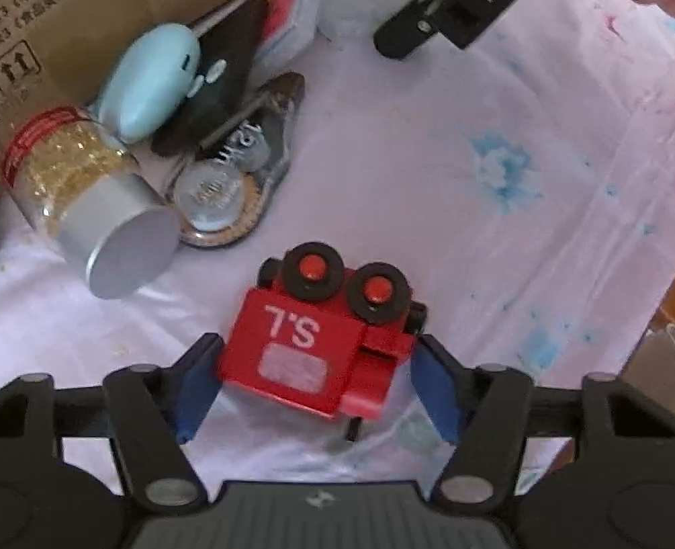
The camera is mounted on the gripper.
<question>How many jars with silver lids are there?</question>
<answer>One</answer>
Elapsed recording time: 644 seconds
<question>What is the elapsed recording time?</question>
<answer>644 seconds</answer>
<question>The point at column 231, row 177: more than 10 in from the lens or not? Yes or no?</question>
<answer>No.</answer>
<question>Can you measure the point at column 231, row 177 to the red toy train at column 318, row 345? Report lengths in inches. Just the number.</question>
<answer>3.1</answer>
<question>depth of the pale blue case at column 154, row 80
Report lengths in inches. Just the number.</question>
<answer>6.7</answer>
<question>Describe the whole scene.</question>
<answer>A black gripper with blue pads reaches in from the bottom of the view, with a red toy vehicle between its jaws. The toy is on a pale pinkish cloth with blue stains. At the upper left are a jar with gold contents and a silver lid, a light blue rounded object, some packaging and part of a cardboard box.</answer>
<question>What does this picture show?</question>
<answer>A gripper is around a red toy vehicle with black wheels, lying on its side on a pale, stained cloth near some small items.</answer>
<question>How far is the red toy train at column 318, row 345 from where the picture was taken? Report lengths in inches. Just the number.</question>
<answer>5.3</answer>
